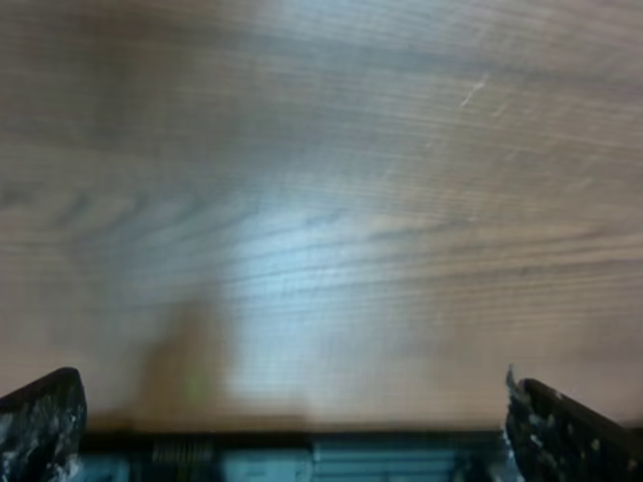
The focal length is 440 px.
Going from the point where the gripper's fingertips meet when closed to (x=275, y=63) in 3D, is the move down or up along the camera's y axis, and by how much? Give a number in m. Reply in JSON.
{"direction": "up", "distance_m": 0.119}

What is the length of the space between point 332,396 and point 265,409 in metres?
0.054

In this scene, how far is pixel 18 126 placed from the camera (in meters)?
0.206

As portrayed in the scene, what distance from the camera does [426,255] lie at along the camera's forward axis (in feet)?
0.922

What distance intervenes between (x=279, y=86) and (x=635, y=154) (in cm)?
21.2

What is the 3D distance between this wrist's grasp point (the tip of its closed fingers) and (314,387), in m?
0.253

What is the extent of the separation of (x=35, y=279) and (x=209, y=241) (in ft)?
0.357

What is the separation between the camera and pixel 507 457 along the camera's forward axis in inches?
16.16

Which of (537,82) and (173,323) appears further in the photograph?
(173,323)

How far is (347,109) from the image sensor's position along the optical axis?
22.4 centimetres

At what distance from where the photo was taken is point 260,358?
0.312 metres

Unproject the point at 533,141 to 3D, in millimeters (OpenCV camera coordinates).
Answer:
(118, -56, 248)

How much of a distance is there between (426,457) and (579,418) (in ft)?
1.189

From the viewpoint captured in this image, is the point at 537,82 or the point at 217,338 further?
the point at 217,338

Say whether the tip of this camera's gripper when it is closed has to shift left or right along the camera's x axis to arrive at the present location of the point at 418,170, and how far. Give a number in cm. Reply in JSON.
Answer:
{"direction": "right", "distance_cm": 6.0}

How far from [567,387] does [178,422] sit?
32.4 cm

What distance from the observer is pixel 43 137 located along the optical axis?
21.1cm

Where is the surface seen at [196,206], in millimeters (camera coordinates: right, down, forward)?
(-71, -19, 242)

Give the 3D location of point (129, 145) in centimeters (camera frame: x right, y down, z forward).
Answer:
(-9.9, -4.9, 21.9)

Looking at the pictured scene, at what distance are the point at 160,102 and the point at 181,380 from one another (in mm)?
202

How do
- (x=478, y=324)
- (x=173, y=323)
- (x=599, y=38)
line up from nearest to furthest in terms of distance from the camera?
(x=599, y=38)
(x=173, y=323)
(x=478, y=324)

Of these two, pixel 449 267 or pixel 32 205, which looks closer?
pixel 32 205

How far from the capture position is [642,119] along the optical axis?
0.249m

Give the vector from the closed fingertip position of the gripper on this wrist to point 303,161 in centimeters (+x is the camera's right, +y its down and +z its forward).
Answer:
(-0.5, -7.7, 14.1)

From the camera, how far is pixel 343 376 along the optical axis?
1.093ft

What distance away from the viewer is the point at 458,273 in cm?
29.3

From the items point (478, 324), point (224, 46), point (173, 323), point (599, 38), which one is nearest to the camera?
point (224, 46)
